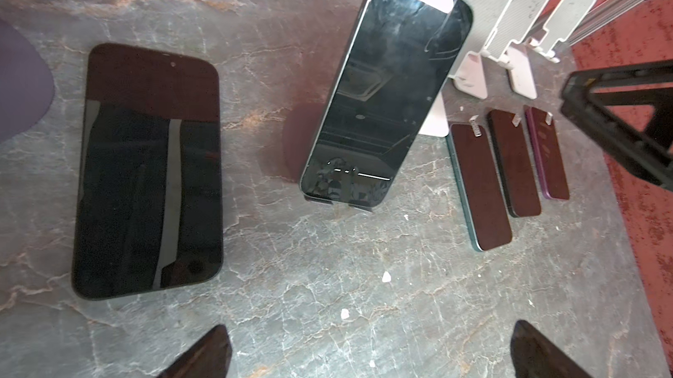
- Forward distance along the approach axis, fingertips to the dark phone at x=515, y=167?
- ~30.1 centimetres
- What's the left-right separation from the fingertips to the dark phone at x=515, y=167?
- right: 20.9 centimetres
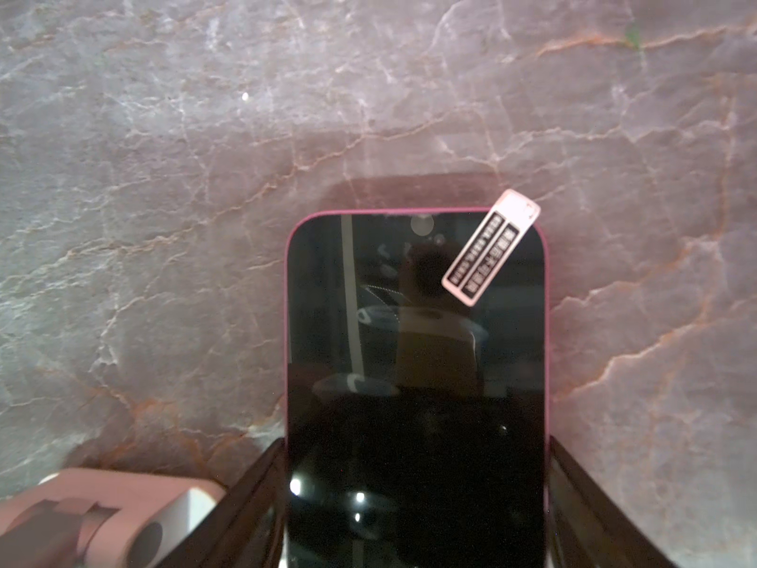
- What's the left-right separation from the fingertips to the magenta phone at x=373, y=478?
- left: 0.8 centimetres
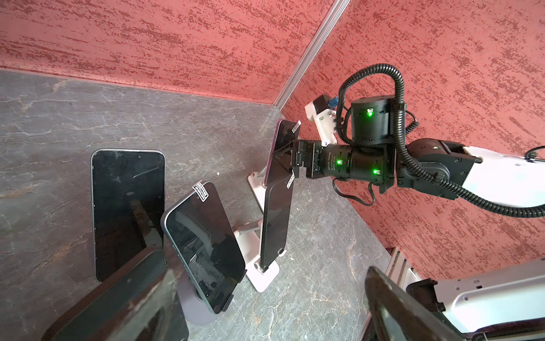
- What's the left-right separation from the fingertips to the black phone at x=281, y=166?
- right: 2.6 centimetres
